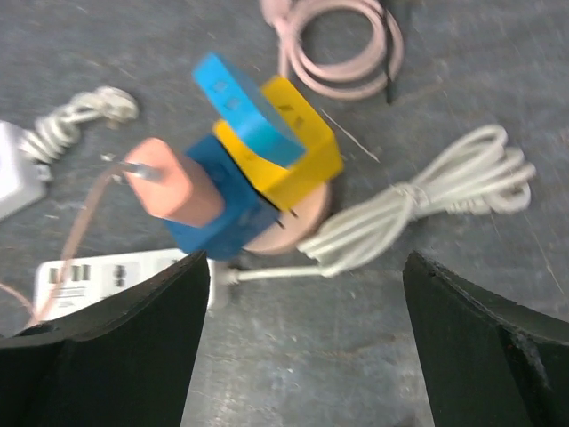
Should I tell a person facing the camera to turn to their left from the white power strip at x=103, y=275 to find the blue cube socket at x=235, y=95?
(A) yes
(B) no
Answer:
A
Stretching a string straight from the camera to each, which of the blue cube socket at x=235, y=95 or the white power strip needs less string?
(A) the white power strip
(B) the blue cube socket
Answer:
B
Which side of the blue cube socket at x=235, y=95, left or right in the image, would need padding to protect it from a sideways knock against the white power strip?
(A) left
(B) right
Answer:
A
Would the blue cube socket at x=235, y=95 have a smaller row number than the white power strip in an image array where row 0 is the top?
(A) yes
(B) no
Answer:
A
Suppose we store range-from-camera for the blue cube socket at x=235, y=95 and the white power strip. Which gets the maximum of the two ranges, the blue cube socket at x=235, y=95 or the white power strip?
(A) the white power strip
(B) the blue cube socket
Answer:
A
